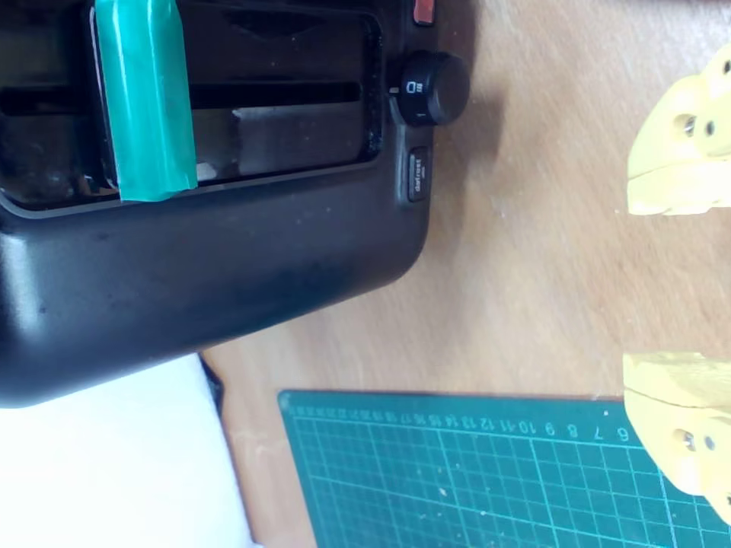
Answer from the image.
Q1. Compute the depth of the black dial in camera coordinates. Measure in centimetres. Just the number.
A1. 27.3

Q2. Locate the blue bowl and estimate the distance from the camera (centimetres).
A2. not in the image

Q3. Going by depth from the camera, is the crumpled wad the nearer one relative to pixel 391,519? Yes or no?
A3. can't see any crumpled wad

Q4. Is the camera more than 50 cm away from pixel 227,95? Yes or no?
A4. no

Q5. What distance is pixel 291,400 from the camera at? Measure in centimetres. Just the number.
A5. 52.8

